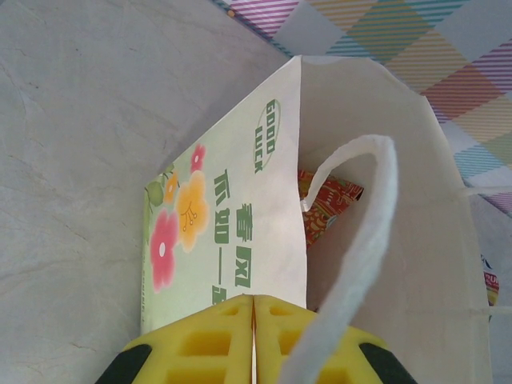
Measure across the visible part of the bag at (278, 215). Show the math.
Actual span ≈ 27.7 cm
Opposite edges: (145, 211), (472, 223)
Apparent span = sqrt((472 - 145)^2 + (223 - 211)^2) = 327 px
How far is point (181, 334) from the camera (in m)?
0.07
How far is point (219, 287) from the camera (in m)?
0.16
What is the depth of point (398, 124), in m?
0.21
